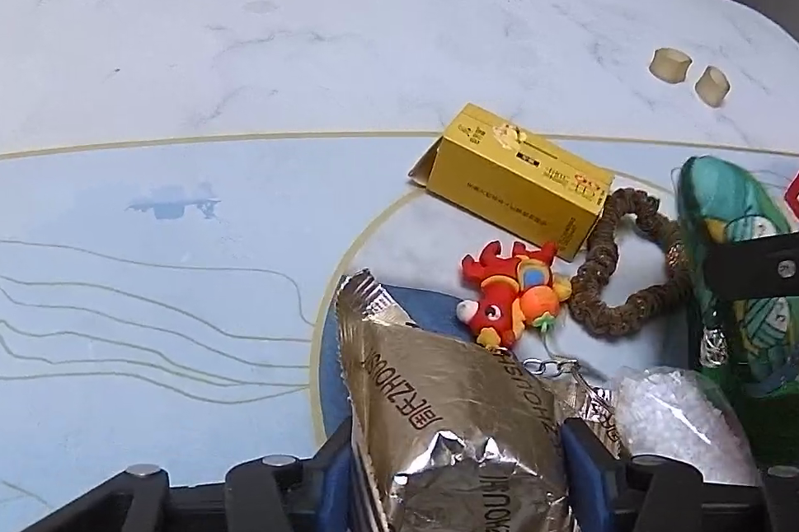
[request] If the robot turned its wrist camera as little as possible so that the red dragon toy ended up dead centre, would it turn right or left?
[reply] Right.
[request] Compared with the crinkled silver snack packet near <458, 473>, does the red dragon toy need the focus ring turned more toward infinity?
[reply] Yes.
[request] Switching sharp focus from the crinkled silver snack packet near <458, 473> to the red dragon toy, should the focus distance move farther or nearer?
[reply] Farther.
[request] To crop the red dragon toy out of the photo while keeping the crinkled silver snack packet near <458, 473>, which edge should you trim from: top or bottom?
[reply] Top.
